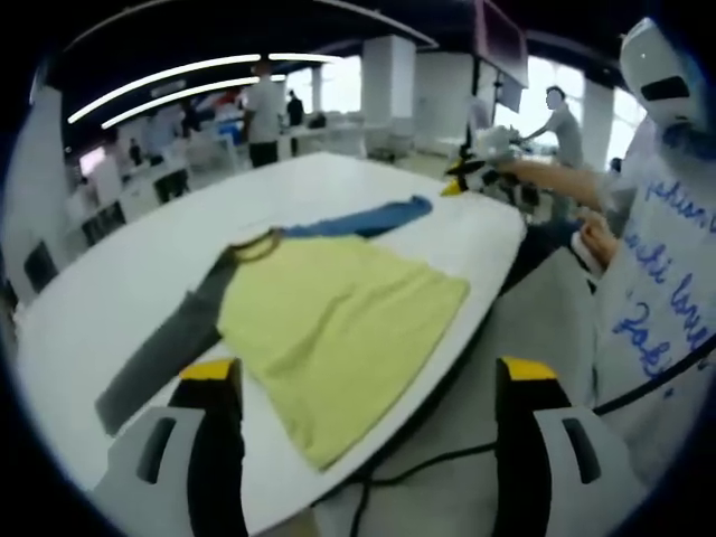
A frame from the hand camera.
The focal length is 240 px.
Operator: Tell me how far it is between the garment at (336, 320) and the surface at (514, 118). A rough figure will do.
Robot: They're about 421 cm apart.
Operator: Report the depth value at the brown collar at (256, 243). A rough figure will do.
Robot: 50 cm.
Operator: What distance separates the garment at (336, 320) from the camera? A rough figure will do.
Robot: Close to 35 cm.
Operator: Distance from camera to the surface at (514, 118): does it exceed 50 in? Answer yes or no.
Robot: Yes.
